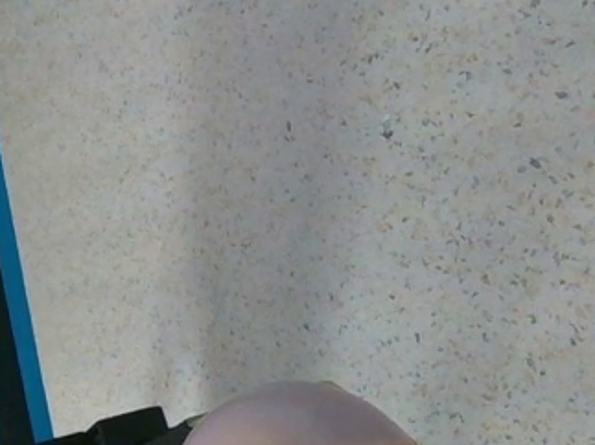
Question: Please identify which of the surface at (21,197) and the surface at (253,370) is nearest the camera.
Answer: The surface at (253,370), it seems.

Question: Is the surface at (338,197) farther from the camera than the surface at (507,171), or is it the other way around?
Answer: The surface at (338,197) is further.

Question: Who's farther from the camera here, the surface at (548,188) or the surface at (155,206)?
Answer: The surface at (155,206) is further away.

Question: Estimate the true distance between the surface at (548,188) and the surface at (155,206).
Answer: 10.8 inches

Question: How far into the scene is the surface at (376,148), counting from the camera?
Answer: Close to 13.1 inches.

